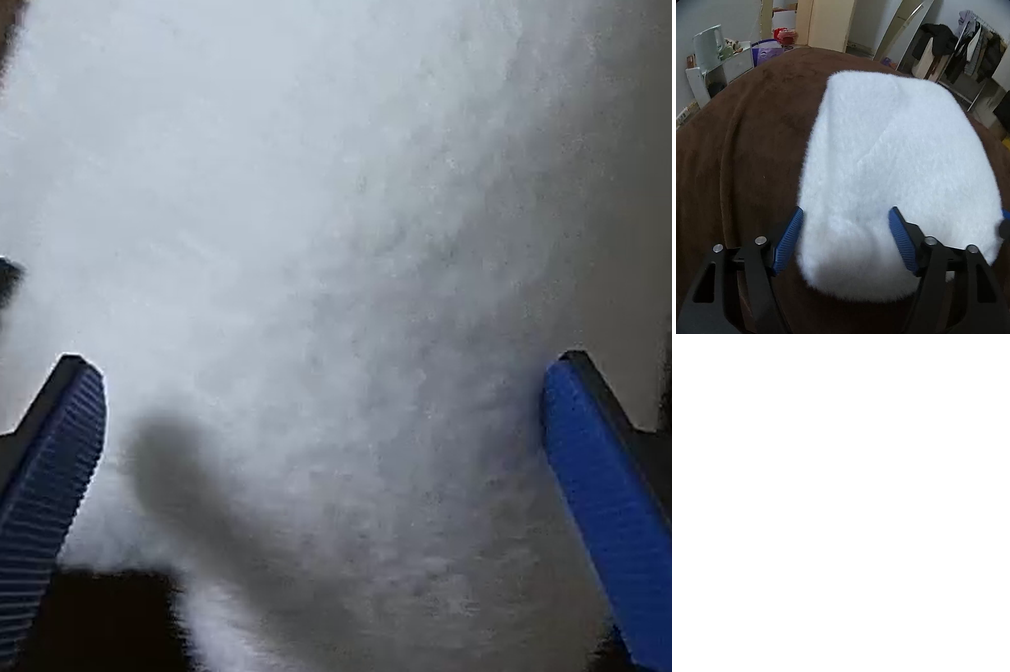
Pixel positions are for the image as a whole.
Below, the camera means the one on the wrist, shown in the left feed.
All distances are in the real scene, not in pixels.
A straight line from the spot at pixel (109,636) to the spot at pixel (534,242) would be 162 mm long.
The distance from the camera to the spot at pixel (109,636) is 207 mm.
In this image, the depth of the spot at pixel (507,664) is roughly 123 mm.
The depth of the spot at pixel (534,242) is 128 mm.
From where the picture was taken, the spot at pixel (640,119) is about 136 mm away.
The distance from the camera to the spot at pixel (56,485) is 101 mm.
Comparing the spot at pixel (635,111) with the spot at pixel (13,477), the object at greater depth is the spot at pixel (635,111).
The direct distance between the spot at pixel (13,477) and the spot at pixel (507,664) works out to 84 mm.
